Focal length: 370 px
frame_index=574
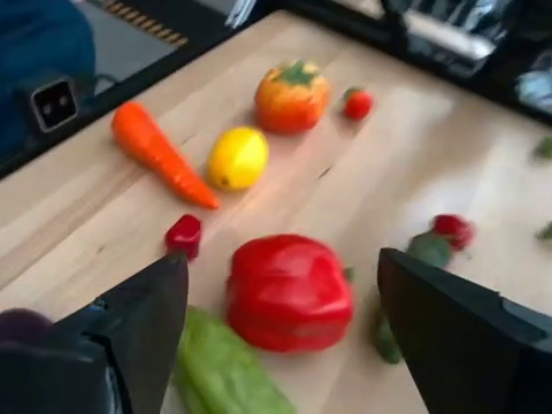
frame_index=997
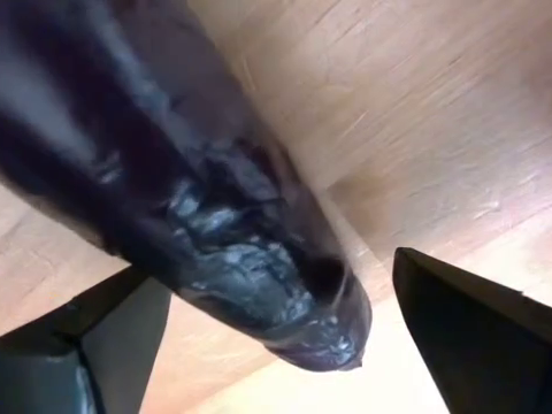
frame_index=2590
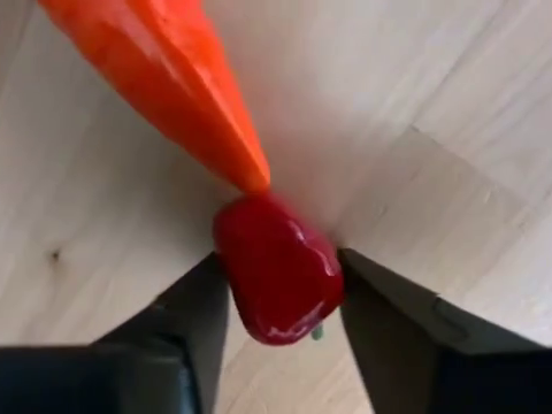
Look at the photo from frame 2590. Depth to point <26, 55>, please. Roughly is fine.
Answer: 4 inches.
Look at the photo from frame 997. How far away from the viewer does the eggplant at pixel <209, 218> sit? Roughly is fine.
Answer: 3 inches.
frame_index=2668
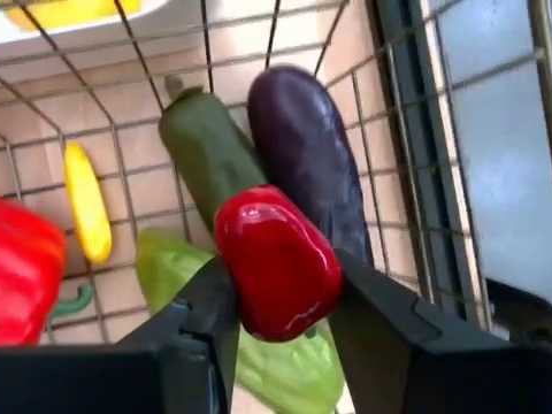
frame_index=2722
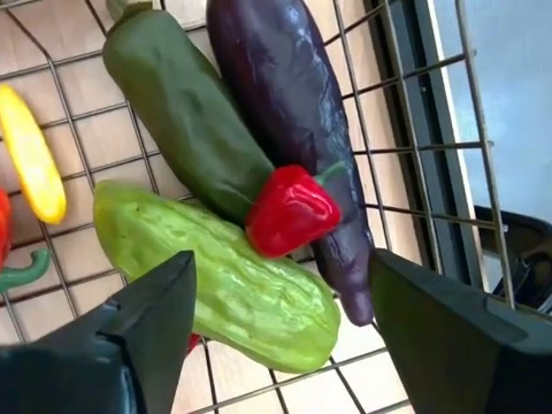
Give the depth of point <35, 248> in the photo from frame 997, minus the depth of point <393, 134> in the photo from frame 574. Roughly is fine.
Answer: -15 inches.
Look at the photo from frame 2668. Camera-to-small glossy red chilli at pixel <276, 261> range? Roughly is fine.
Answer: 3 inches.
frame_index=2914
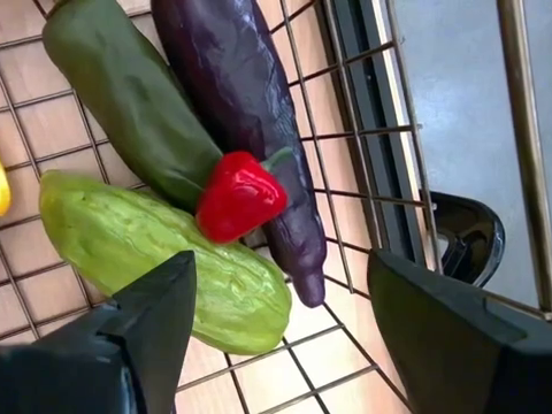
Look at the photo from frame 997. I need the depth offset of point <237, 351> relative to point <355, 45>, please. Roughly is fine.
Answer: 2 inches.
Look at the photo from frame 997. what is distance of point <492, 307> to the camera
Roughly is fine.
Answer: 3 inches.
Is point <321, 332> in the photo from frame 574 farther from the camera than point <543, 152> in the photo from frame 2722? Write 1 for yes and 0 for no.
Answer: 1
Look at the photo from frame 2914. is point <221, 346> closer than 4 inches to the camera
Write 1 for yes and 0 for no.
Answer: 0
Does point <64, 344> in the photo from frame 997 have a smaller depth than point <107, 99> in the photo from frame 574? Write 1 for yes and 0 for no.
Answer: 1
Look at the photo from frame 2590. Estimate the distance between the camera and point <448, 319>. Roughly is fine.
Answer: 3 inches.
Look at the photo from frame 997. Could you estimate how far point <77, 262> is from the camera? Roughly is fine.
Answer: 4 inches.
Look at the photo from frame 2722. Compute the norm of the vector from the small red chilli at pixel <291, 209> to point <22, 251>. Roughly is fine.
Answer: 5 inches.
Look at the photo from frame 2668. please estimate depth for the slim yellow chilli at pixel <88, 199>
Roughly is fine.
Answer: 7 inches.
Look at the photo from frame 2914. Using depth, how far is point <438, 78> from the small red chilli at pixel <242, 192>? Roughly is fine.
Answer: 49 inches.
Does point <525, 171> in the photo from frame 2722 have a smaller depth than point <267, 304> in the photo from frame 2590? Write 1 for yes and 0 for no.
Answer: 0
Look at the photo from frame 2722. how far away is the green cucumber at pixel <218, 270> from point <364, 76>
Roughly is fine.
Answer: 5 inches.
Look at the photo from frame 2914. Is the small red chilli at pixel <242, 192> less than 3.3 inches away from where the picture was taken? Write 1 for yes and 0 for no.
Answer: 0
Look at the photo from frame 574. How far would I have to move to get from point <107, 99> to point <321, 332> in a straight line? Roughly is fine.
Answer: 13 inches.
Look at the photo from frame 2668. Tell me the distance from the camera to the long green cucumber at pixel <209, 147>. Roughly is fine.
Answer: 7 inches.
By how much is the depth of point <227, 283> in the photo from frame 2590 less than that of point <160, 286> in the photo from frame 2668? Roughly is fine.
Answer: 3 inches.
